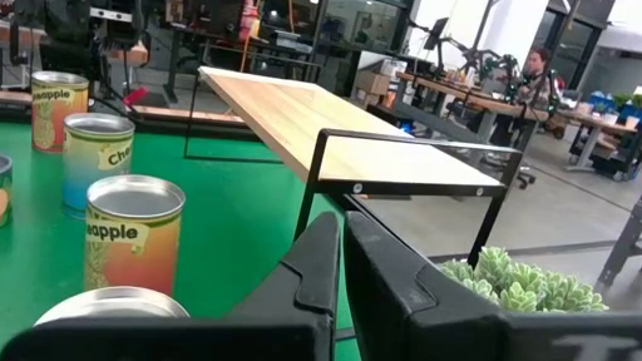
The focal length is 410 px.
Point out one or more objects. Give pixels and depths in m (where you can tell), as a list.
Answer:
- can (133,232): 0.280 m
- shelf (325,129)

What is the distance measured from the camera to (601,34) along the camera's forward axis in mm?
4493

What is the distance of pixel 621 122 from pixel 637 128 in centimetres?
14.7

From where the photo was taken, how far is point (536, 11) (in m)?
3.708

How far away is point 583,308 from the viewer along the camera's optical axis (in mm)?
221

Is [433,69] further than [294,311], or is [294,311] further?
[433,69]

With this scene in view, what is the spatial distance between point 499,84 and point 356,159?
131.17 inches

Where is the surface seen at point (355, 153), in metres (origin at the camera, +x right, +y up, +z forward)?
(0.026, 0.021, 0.313)

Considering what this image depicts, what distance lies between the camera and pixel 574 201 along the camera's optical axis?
3.568 meters

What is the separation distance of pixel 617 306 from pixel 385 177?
2405mm

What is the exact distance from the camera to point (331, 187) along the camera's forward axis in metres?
0.282

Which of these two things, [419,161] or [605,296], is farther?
[605,296]

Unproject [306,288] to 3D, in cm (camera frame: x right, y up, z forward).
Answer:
(-0.2, -1.7, 6.6)

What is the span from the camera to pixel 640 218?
97.85 inches

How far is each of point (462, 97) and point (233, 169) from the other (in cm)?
291.3

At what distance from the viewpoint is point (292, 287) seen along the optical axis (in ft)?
0.219

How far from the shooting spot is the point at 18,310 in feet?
1.002

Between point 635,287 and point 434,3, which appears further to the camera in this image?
point 434,3
